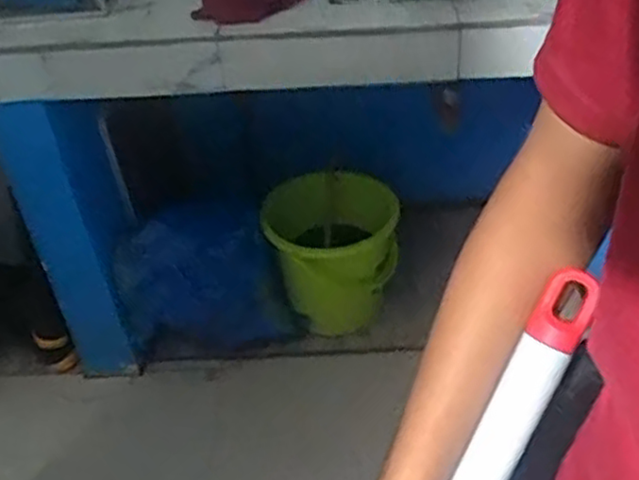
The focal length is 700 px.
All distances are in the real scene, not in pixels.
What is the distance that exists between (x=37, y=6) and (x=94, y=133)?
0.25m

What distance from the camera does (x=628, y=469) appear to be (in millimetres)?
377

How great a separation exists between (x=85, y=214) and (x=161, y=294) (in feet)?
0.85

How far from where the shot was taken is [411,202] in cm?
174.2

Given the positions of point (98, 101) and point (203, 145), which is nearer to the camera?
point (98, 101)

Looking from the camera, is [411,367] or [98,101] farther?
[411,367]

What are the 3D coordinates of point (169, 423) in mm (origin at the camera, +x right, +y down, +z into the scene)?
(-349, 428, 1638)

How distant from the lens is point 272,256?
5.757ft

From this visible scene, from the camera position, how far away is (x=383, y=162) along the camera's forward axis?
1.72 meters

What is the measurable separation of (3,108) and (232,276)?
2.092 feet

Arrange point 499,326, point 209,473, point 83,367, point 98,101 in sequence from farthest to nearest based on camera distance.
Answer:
point 83,367 → point 209,473 → point 98,101 → point 499,326

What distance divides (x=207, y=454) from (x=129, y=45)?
0.89 metres

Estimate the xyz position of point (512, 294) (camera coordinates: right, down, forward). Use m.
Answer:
(0.113, 0.032, 0.409)

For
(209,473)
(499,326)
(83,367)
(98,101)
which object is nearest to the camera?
(499,326)

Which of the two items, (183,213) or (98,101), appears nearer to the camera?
(98,101)

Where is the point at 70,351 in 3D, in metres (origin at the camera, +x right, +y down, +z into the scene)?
(-0.612, 0.275, 1.734)

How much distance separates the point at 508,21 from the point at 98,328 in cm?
116.0

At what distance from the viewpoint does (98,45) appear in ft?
4.11

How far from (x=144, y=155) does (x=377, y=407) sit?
2.477 feet

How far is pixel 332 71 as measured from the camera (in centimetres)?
121.1

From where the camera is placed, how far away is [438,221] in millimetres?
1733

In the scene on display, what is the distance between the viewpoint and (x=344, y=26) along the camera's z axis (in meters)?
1.20

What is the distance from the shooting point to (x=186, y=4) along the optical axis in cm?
132.7
